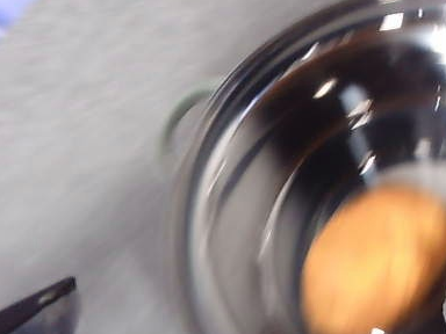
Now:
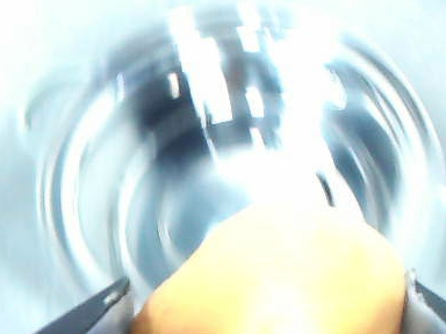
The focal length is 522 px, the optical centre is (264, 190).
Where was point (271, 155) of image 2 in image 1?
[440, 167]
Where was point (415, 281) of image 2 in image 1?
moved
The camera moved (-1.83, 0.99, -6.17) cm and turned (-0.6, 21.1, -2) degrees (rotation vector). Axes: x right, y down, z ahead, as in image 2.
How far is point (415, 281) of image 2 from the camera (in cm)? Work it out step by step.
Same point in image 1: it moved, so can't triangulate
Depth: about 14.1 cm
